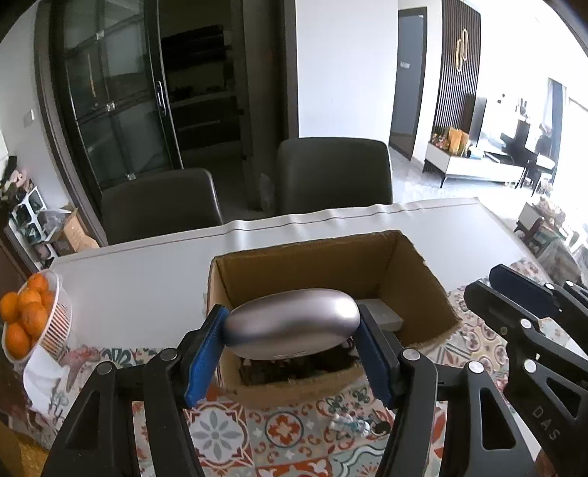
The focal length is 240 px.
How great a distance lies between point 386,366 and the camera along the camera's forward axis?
69 mm

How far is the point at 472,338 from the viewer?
0.302 m

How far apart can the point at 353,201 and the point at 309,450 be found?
2.198ft

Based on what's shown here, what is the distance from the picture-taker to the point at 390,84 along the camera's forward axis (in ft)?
3.646

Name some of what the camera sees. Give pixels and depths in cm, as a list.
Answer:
- smooth silver pebble-shaped case (292, 328): 8.8 cm
- little blue-and-white figurine keychain (349, 424): 22.9 cm
- open cardboard box (414, 280): 25.6 cm

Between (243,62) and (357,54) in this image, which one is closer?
(357,54)

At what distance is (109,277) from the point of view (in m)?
0.417

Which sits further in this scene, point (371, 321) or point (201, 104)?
point (201, 104)

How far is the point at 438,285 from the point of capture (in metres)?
0.215

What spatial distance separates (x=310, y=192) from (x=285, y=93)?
0.749 m

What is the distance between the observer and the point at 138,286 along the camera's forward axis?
40.2 centimetres

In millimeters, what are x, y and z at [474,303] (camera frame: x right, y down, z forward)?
(104, 36, 103)

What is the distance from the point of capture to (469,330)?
1.031ft

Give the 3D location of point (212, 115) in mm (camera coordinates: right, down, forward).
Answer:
(-1027, -1588, 2619)

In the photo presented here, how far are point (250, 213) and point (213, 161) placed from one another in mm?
1260

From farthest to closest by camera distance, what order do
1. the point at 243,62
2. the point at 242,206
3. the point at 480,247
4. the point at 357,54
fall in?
1. the point at 242,206
2. the point at 243,62
3. the point at 357,54
4. the point at 480,247

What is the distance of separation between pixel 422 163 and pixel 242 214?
217.9 cm

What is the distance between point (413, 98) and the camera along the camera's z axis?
2.784 m
